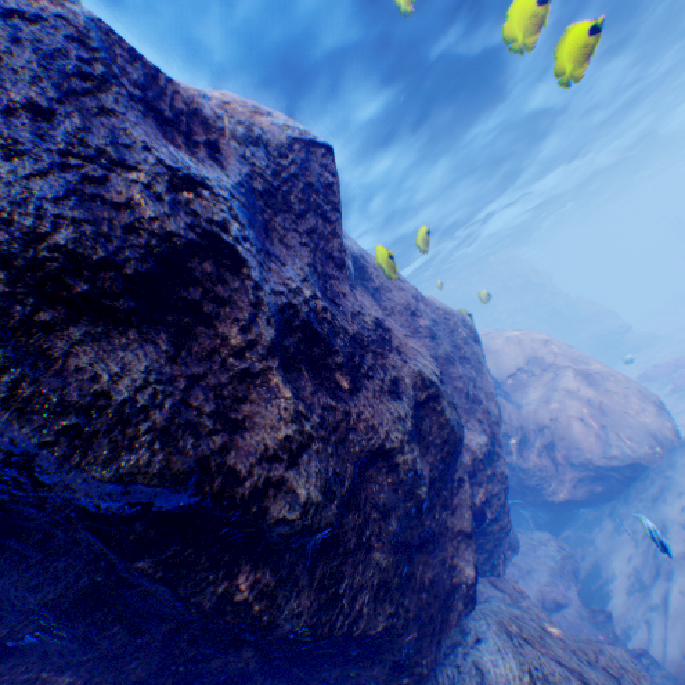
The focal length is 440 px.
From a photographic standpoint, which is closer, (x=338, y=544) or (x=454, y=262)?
(x=338, y=544)

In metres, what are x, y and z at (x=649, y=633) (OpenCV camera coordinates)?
(5.15, 4.86, 7.27)

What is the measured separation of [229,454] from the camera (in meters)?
2.31

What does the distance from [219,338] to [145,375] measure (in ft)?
1.84

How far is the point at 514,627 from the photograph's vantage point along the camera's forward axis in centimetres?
445

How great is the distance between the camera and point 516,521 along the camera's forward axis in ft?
43.6

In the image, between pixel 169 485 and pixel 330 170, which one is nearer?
pixel 169 485

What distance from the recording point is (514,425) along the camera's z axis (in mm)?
10840

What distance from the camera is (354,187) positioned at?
14.9 m

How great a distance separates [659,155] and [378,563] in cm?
4804

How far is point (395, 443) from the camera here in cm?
341

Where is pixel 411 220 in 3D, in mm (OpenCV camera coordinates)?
(3271, -5706, 20684)

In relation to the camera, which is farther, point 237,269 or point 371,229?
point 371,229

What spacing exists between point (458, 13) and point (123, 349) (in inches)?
453

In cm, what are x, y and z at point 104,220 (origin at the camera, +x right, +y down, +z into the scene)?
(-110, -57, 209)

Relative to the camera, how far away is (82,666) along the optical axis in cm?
333

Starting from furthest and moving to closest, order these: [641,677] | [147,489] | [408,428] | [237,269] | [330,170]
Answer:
[641,677], [330,170], [408,428], [237,269], [147,489]

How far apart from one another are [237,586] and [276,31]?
351 inches

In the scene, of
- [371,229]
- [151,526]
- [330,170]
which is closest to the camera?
[151,526]

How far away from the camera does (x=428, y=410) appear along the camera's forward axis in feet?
13.5

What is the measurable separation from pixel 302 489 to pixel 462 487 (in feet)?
10.1

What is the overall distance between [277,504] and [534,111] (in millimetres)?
18976

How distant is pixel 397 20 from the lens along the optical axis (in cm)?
926
